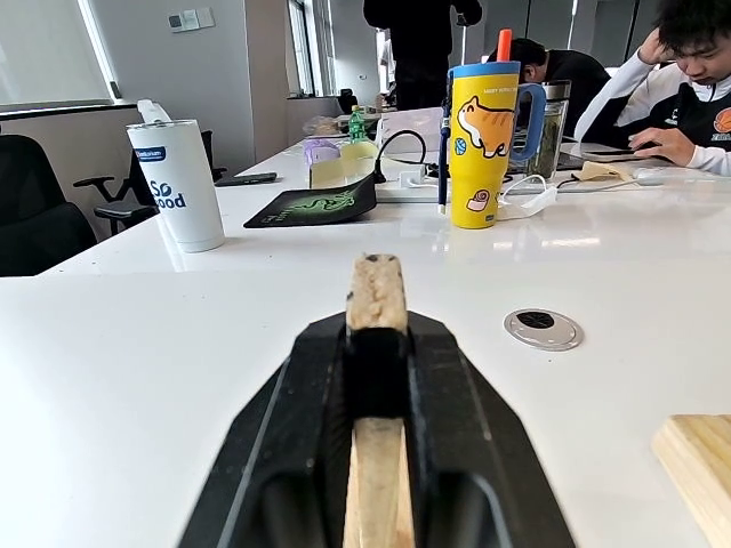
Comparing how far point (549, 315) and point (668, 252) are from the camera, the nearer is point (549, 315).
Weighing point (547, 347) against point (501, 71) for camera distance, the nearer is point (547, 347).
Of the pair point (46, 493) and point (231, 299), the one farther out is point (231, 299).
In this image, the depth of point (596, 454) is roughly seven inches.
